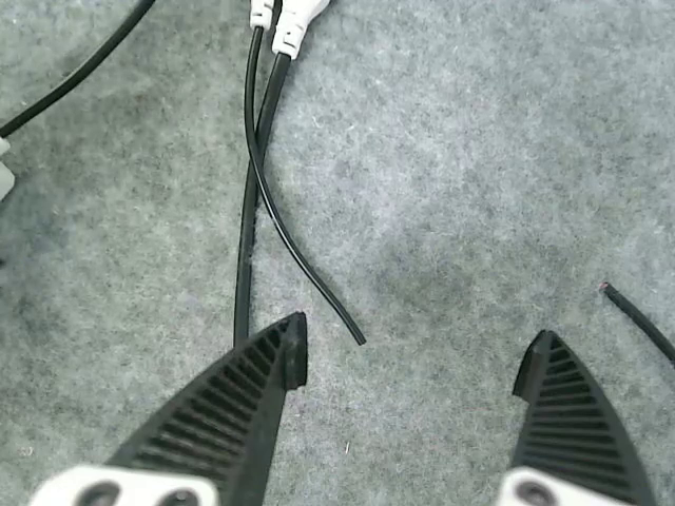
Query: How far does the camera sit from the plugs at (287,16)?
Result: 18cm.
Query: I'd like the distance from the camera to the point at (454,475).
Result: 19cm.
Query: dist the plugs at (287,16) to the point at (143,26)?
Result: 6cm.
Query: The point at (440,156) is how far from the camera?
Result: 19cm.
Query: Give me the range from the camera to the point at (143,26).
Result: 18cm.
